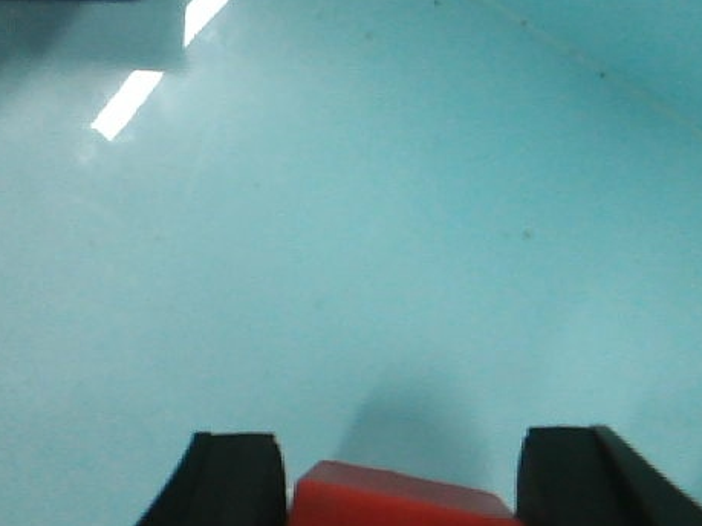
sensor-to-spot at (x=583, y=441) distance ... 10.4 cm
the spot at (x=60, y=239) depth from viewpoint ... 17.1 cm
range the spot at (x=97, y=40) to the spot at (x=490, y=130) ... 9.2 cm
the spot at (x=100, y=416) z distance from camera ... 16.4 cm
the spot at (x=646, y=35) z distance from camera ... 15.6 cm
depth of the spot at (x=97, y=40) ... 17.9 cm
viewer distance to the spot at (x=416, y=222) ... 16.8 cm
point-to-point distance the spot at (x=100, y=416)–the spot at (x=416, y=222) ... 7.9 cm
